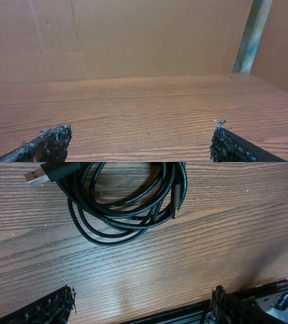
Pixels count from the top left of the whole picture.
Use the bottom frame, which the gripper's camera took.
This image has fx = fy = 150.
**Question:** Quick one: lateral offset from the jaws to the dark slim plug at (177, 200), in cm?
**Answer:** right: 2.8 cm

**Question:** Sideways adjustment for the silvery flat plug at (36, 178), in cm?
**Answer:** left: 7.3 cm

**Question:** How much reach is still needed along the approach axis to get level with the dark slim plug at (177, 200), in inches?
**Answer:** about 2.2 in

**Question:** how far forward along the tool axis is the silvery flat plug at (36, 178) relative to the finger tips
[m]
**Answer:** about 0.038 m

